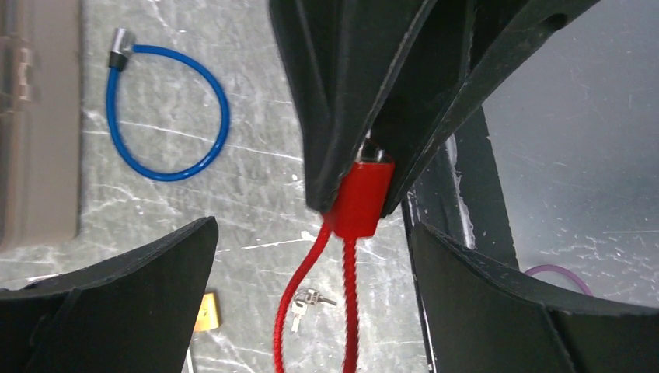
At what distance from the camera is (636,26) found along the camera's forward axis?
43.2 centimetres

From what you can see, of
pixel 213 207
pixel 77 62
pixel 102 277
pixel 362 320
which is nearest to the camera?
pixel 102 277

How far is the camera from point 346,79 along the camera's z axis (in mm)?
83

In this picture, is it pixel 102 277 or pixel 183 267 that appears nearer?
pixel 102 277

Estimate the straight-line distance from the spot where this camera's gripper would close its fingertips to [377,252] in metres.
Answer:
0.30

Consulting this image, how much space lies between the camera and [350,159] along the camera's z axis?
10.0cm

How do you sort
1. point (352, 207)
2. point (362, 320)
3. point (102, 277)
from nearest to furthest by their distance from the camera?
1. point (102, 277)
2. point (352, 207)
3. point (362, 320)

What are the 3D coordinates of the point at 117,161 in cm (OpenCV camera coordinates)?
(-31.1, -4.0, 49.1)

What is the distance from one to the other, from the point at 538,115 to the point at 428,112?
1.381 feet

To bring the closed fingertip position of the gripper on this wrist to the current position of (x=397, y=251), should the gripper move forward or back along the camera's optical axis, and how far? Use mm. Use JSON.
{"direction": "forward", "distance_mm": 280}

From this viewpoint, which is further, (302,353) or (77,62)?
(77,62)

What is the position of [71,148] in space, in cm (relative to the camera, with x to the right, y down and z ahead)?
(-37.0, -5.8, 47.6)

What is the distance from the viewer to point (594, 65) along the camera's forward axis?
431 mm

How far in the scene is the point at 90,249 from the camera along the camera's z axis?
18.78 inches

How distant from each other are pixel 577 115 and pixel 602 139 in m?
0.04

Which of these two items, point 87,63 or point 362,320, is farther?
point 87,63

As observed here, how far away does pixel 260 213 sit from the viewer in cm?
45.6

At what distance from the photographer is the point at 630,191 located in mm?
405

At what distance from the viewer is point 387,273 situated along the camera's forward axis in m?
0.43

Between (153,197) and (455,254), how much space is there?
0.47 m

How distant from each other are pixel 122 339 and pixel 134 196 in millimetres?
461

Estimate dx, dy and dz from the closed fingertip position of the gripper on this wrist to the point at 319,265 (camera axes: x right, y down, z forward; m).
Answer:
(-0.006, 0.082, 0.288)

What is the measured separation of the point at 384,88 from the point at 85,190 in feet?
1.81

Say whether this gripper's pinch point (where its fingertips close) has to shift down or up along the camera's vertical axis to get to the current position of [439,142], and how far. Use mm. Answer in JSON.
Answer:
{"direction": "up", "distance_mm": 32}

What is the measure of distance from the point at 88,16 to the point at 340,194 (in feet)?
2.09

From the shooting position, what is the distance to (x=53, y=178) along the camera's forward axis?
44.2cm

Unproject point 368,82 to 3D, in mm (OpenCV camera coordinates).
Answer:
(10, -26, 82)
